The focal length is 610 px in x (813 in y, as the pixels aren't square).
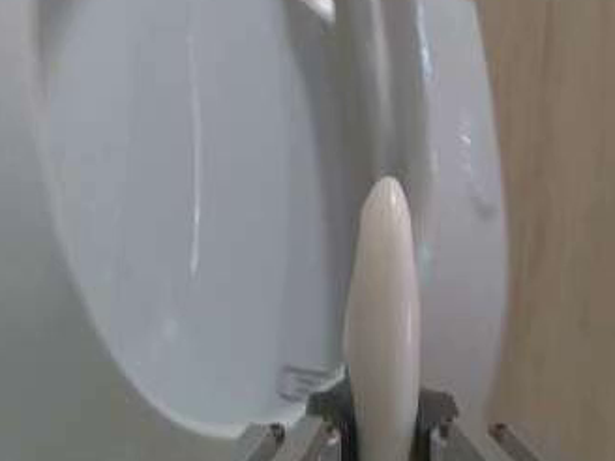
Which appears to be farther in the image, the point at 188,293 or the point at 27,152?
the point at 188,293

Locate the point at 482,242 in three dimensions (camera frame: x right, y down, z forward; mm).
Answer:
(102, 5, 348)

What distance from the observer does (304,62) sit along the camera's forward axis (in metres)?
0.38

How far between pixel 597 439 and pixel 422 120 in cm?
40.6

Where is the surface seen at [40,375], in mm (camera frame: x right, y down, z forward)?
(-84, 35, 200)

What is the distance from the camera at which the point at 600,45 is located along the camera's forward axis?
0.68 meters

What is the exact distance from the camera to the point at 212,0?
33.7cm

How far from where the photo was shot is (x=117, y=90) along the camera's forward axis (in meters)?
0.29

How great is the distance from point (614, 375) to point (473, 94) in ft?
1.19

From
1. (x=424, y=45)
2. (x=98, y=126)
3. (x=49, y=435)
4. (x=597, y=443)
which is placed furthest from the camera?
(x=597, y=443)

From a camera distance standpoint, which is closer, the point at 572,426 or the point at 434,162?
the point at 434,162

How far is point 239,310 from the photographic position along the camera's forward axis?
1.098ft

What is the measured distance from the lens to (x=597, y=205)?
64.6 cm

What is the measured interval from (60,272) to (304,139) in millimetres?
199

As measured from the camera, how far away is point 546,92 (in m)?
0.72

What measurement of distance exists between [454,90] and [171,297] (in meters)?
0.18

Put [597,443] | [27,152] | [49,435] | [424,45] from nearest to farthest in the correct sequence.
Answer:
[27,152] < [49,435] < [424,45] < [597,443]

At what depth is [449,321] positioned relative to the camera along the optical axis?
32.6 cm

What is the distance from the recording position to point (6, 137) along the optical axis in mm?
177

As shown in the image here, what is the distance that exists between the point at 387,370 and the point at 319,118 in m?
0.22

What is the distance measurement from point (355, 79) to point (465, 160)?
81mm

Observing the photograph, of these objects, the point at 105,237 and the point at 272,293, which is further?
the point at 272,293

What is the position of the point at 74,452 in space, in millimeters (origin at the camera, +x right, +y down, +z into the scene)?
(-81, 58, 219)
